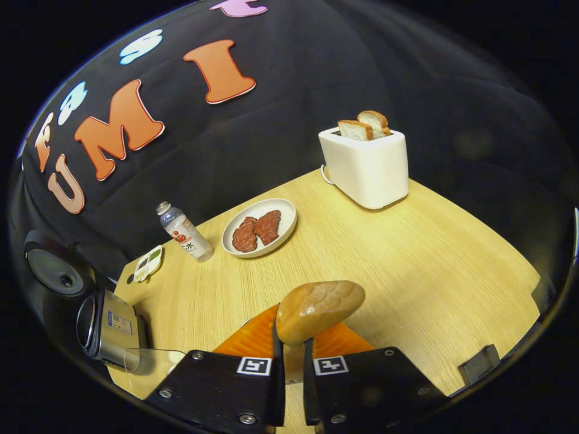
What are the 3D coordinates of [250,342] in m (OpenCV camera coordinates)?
(-0.021, 0.077, 0.084)

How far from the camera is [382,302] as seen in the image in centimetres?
21.6

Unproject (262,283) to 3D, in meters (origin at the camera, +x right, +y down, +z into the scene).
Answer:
(-0.050, 0.136, 0.332)

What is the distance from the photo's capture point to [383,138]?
0.280m

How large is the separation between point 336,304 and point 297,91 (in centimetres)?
64.7

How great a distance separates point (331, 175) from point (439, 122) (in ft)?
1.534

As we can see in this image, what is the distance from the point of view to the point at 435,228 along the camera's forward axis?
0.891 feet

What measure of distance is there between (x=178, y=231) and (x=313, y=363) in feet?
1.406

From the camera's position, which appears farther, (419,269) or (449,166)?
(449,166)

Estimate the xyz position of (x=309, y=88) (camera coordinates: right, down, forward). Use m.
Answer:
(0.062, -0.469, 0.494)

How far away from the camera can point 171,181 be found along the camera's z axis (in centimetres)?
56.3

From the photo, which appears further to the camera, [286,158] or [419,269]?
[286,158]

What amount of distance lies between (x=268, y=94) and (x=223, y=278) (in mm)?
593

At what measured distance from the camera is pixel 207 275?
407mm

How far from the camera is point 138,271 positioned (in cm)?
53.1

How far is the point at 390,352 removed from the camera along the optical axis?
60 mm

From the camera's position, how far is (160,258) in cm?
53.5

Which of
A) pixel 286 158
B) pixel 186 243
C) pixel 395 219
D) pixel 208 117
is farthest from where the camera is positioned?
pixel 286 158

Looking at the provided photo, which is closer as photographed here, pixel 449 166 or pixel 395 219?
pixel 395 219

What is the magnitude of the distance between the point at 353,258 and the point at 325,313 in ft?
0.782

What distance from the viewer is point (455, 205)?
0.283 meters

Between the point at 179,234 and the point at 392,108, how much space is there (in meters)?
0.868

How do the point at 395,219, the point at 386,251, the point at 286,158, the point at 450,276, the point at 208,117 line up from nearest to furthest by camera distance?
1. the point at 450,276
2. the point at 386,251
3. the point at 395,219
4. the point at 208,117
5. the point at 286,158
